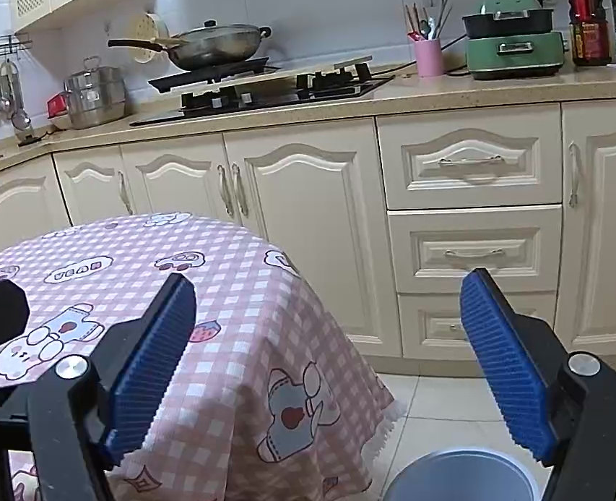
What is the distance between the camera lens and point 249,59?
4.585 ft

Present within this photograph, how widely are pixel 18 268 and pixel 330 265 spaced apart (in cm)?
77.3

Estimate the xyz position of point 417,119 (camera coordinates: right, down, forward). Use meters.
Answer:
(0.232, -0.273, 0.899)

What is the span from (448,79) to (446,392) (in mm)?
850

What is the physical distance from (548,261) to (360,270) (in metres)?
0.465

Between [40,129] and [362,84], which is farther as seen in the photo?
[40,129]

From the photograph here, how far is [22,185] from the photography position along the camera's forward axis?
1.340 meters

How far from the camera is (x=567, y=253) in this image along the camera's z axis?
901mm

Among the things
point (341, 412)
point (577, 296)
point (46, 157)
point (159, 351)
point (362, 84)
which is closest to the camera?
point (159, 351)

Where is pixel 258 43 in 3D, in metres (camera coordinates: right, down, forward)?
(-0.171, -0.671, 1.350)

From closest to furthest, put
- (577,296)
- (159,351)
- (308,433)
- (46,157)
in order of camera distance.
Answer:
(159,351), (308,433), (577,296), (46,157)

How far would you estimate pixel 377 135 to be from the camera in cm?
95.1

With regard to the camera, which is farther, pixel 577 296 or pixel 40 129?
pixel 40 129

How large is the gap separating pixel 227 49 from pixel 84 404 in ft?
4.562

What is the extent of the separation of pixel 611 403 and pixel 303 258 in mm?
1118

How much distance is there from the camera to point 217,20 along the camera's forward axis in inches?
61.26

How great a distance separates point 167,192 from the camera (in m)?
1.275

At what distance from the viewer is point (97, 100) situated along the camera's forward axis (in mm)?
1670

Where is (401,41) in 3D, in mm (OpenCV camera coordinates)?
(311, -682, 1337)

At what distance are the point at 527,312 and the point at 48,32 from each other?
2.426 metres

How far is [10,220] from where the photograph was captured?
1.300m

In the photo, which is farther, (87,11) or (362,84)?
(87,11)

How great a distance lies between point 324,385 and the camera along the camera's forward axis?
15.97 inches
